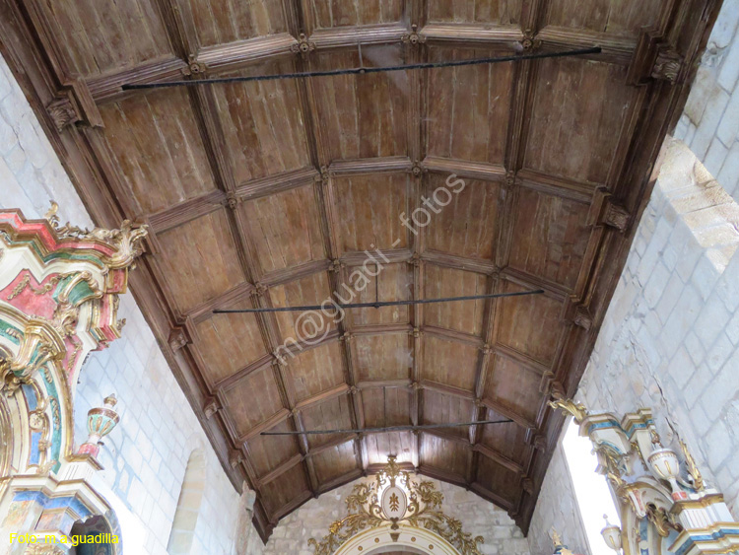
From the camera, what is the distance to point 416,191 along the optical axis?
757 cm

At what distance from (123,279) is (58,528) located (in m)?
1.85

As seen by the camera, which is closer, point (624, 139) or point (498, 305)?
point (624, 139)

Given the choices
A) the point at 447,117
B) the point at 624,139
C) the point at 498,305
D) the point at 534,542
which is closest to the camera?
the point at 624,139

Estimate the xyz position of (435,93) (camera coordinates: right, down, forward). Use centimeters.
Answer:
(78, -219, 662)

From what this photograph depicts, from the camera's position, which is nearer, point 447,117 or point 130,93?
point 130,93

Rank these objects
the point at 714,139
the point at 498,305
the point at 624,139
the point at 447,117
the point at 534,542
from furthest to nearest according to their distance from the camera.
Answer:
the point at 534,542, the point at 498,305, the point at 447,117, the point at 624,139, the point at 714,139

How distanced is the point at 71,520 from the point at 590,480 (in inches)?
255

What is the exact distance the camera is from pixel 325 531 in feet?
39.3

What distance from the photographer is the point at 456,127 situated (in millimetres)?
6824

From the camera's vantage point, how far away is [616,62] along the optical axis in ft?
17.5

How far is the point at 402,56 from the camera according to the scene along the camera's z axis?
634cm

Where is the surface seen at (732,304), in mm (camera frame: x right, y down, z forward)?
(2760, 202, 4227)

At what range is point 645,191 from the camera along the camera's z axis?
5.50m

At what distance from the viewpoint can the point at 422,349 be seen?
381 inches

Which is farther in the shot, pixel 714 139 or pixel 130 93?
pixel 130 93

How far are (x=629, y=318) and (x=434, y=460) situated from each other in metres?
7.59

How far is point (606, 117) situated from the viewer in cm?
572

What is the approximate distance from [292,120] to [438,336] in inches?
172

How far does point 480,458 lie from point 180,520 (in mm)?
6478

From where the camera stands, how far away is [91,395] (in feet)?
17.0

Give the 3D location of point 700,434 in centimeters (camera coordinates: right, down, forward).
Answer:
(279, 132, 468)

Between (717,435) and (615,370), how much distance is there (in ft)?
6.39
